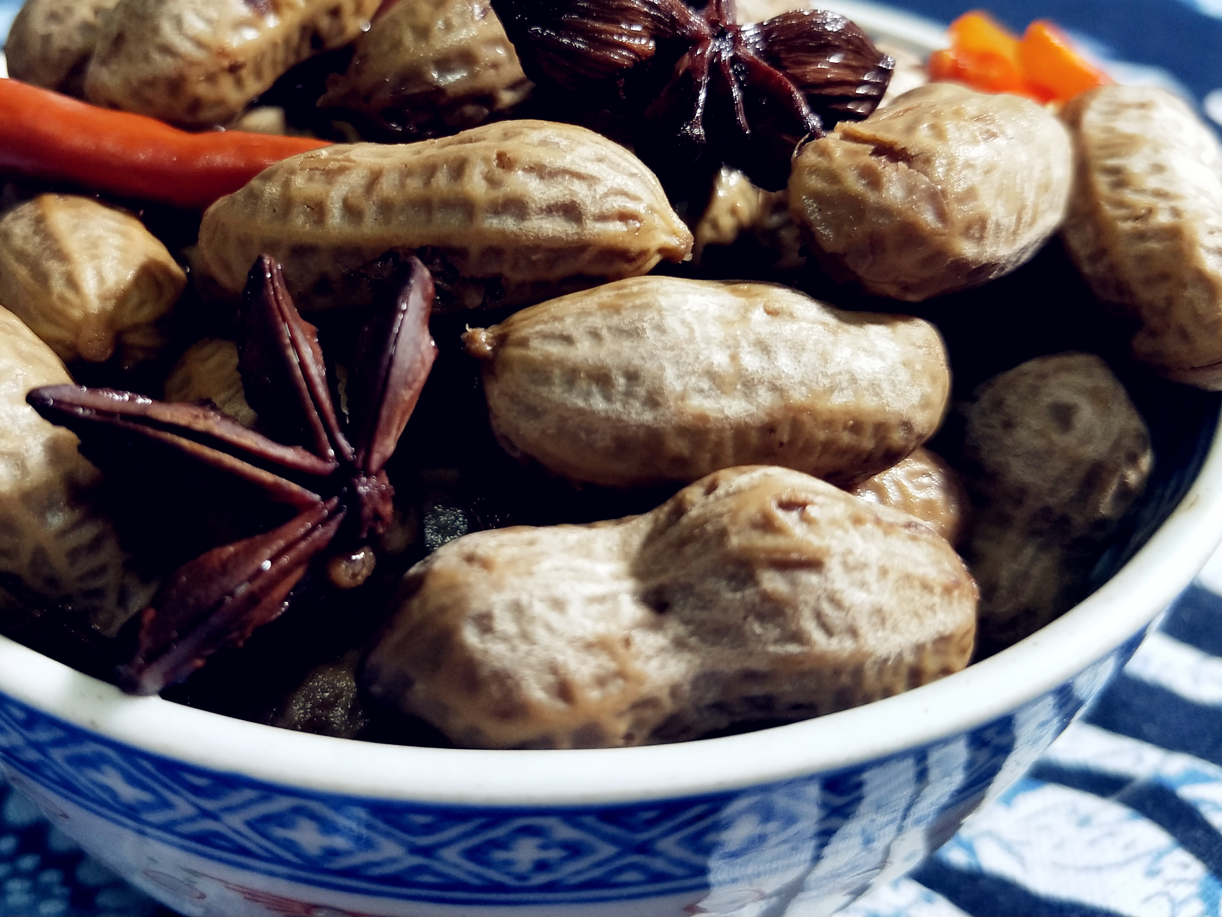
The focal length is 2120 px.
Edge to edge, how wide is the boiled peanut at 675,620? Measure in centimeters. Just about 1.6 centimeters.
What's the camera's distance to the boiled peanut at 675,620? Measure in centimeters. It's roughly 14.2 centimeters from the lens.
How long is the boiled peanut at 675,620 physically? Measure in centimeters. Roughly 4.0 centimeters at its longest.
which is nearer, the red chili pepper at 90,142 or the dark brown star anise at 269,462 The dark brown star anise is closer to the camera.
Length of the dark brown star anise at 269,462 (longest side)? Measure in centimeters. I make the dark brown star anise at 269,462 about 3.6 centimeters.
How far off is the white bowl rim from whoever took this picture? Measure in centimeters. 13.4 centimeters from the camera.
